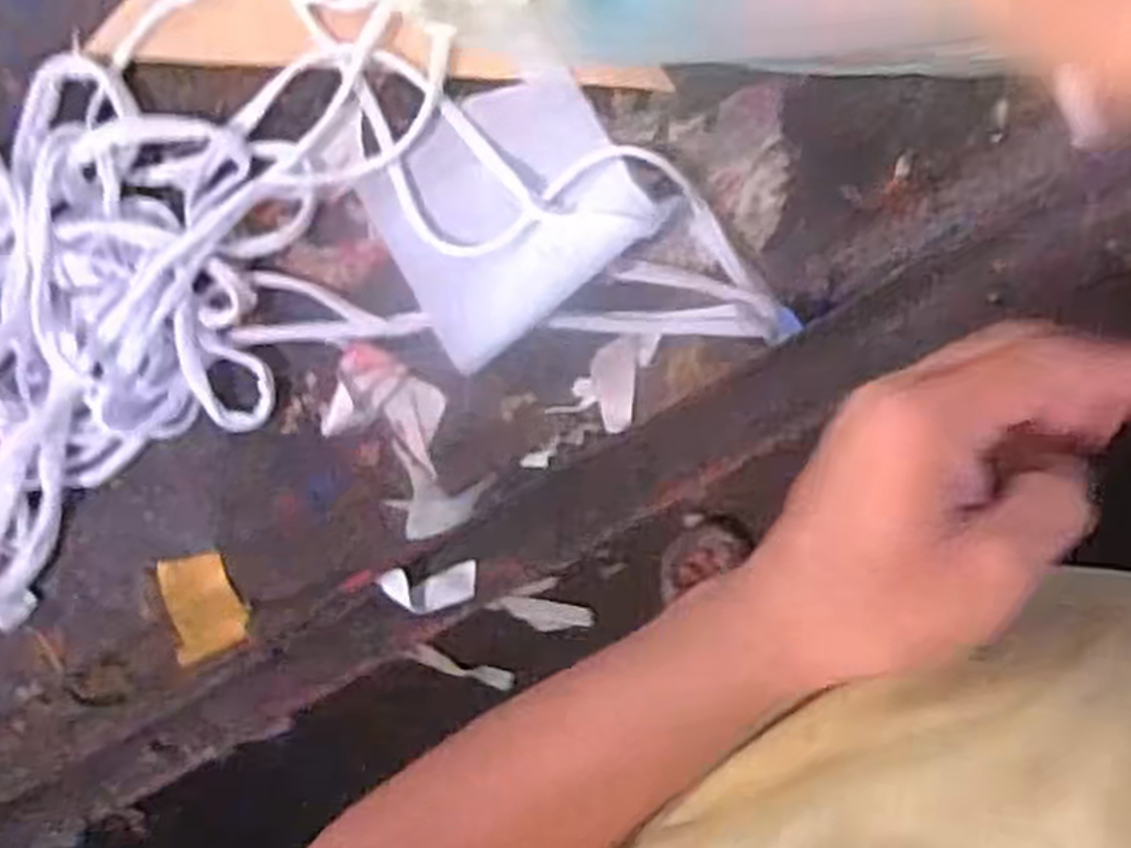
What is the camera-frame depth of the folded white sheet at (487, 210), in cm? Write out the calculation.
Edge pixels: (403, 280), (609, 139)
Actual span parallel to the image plane ≈ 11.3 cm
Span in pixels = sqrt((609 - 403)^2 + (280 - 139)^2) = 250 px
Focal length ≈ 1060 px
Depth = focal length * actual span / span in pixels = 1060 * 11.3 / 250 = 47.9 cm
